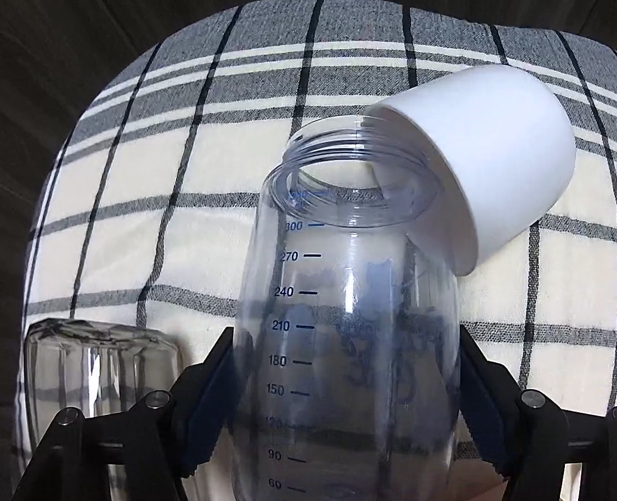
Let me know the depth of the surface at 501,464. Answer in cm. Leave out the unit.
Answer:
5.9
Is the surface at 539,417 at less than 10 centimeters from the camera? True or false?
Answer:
true
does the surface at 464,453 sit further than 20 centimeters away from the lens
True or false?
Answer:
false
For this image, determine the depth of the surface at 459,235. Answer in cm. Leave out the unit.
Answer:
9.1
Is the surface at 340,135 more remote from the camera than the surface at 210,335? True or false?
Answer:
false
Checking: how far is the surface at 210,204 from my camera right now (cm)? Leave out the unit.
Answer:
16.1
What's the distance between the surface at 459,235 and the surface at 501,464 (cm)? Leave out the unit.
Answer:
6.5
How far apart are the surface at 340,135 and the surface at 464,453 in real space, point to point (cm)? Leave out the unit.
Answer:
13.3
